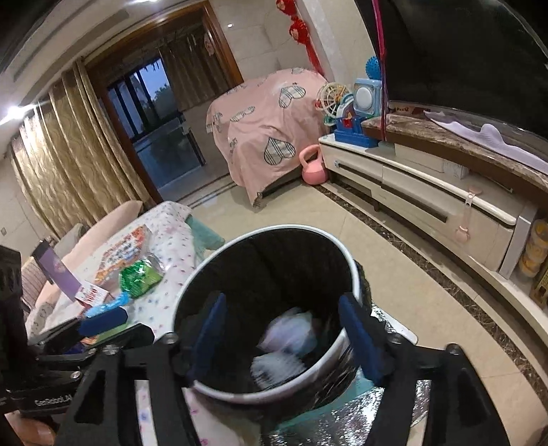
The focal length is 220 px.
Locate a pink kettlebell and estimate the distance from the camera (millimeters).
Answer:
[313,166], 1419 millimeters

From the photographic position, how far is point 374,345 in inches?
2.74

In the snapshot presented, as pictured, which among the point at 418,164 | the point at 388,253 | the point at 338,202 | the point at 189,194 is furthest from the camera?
the point at 189,194

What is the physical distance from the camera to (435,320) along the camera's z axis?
498 millimetres

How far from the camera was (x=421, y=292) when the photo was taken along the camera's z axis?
60.2 centimetres

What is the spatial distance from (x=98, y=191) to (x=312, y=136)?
7.397ft

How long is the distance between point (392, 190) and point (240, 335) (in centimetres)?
81.4

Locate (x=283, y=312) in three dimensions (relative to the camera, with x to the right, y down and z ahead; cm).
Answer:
(1.5, 13.8, 32.0)

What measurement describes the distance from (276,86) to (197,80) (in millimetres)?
2312

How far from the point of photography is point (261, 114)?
1432mm

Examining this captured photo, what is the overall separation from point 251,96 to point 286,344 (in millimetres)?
1849

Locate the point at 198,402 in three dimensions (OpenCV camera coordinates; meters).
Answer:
(-0.074, 0.167, 0.146)

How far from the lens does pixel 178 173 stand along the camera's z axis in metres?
3.51

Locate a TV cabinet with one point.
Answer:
(418, 193)

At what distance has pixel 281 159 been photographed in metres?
1.39

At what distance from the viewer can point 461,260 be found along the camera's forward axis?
0.57 meters

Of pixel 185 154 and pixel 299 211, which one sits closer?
pixel 299 211

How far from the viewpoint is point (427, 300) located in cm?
56.4

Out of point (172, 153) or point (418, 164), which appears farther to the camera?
point (172, 153)
